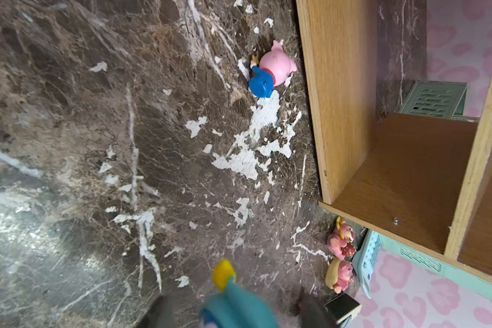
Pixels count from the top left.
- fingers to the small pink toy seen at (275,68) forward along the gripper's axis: 180 mm
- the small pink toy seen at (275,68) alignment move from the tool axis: right by 34 mm, up by 59 mm
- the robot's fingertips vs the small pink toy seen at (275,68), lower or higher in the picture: lower
